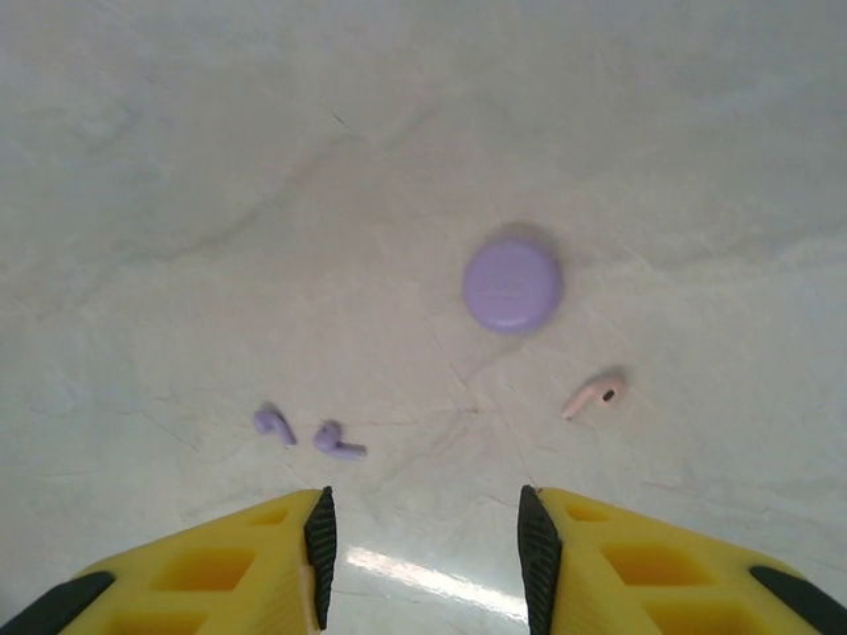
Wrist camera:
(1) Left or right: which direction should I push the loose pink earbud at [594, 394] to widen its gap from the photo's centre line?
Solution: Right.
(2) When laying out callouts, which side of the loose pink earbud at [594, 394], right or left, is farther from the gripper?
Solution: Right.
